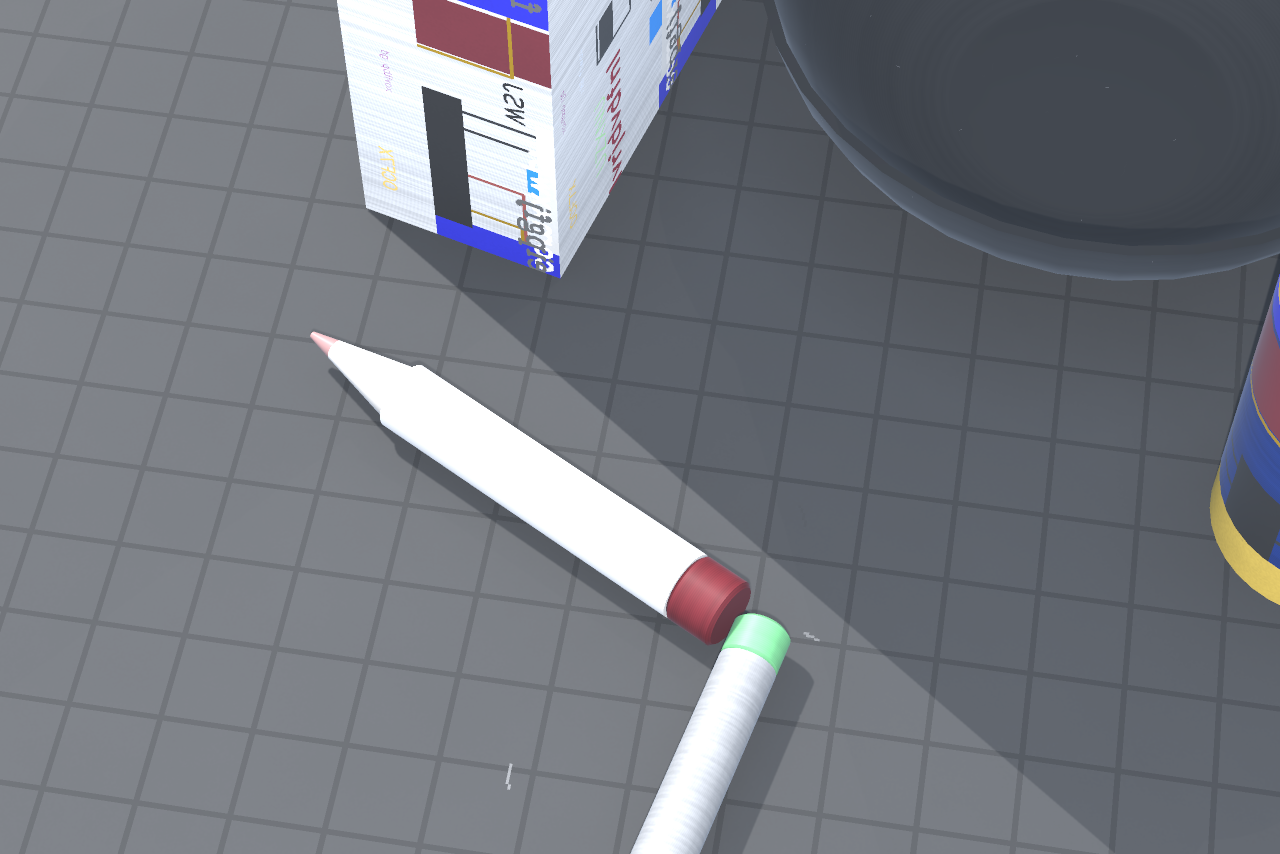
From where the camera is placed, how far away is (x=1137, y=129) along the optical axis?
2.529 ft

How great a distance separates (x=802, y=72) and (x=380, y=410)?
0.139 metres

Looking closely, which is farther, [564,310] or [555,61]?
[564,310]

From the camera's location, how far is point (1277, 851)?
65.4 cm

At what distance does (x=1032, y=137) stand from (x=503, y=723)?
0.230m

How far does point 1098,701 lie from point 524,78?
20.9 centimetres

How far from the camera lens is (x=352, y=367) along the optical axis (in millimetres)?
717

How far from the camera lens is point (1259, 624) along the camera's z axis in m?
0.688

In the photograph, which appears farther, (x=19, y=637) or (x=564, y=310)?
(x=564, y=310)

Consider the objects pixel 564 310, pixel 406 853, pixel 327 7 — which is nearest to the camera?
pixel 406 853

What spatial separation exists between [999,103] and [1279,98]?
7.8 cm

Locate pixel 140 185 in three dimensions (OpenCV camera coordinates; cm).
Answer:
(-13.9, -6.7, 76.7)

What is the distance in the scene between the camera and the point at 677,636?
0.687 m

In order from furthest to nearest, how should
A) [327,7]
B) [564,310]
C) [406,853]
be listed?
[327,7] → [564,310] → [406,853]

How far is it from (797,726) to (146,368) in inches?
7.88

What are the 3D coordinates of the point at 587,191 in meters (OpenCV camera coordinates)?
(-0.014, -0.063, 0.742)

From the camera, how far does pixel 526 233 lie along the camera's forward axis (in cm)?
73.7

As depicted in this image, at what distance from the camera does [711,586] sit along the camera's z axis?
2.210ft

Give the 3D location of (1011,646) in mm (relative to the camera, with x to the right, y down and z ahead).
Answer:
(92, 54, 685)

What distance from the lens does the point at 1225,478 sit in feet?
2.252

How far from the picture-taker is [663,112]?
78.0cm
